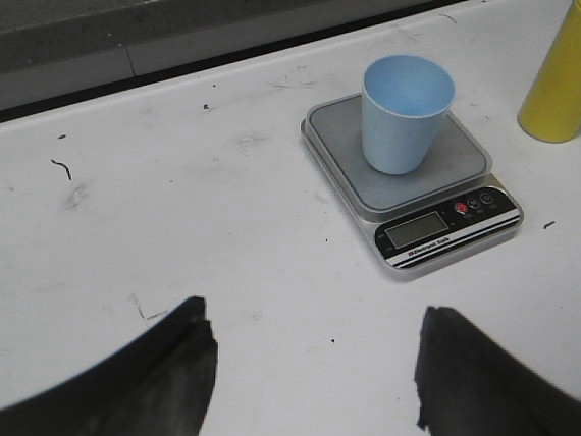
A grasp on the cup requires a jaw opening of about 6.7 cm.
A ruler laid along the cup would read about 9.8 cm.
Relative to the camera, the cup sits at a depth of 44.3 cm.
